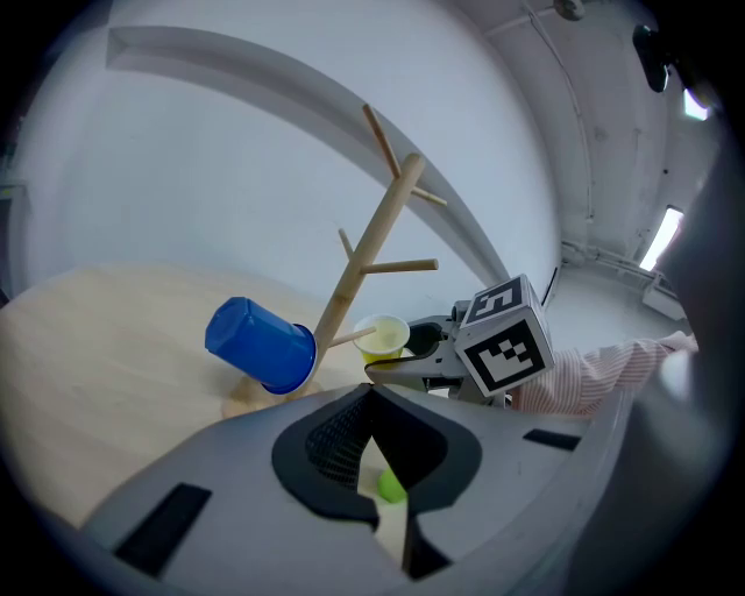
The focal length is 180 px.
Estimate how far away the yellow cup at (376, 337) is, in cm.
22.8
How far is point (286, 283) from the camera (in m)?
0.691
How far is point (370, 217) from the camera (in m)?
0.751
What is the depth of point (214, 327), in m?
0.105
